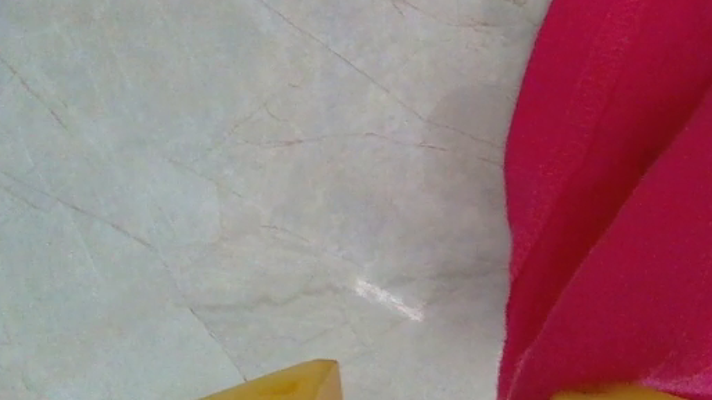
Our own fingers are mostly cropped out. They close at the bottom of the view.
Query: What's the hand-relative offset to the red cloth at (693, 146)? [centimetres] No need to be exact.
Result: 6 to the right; 2 up; 5 forward
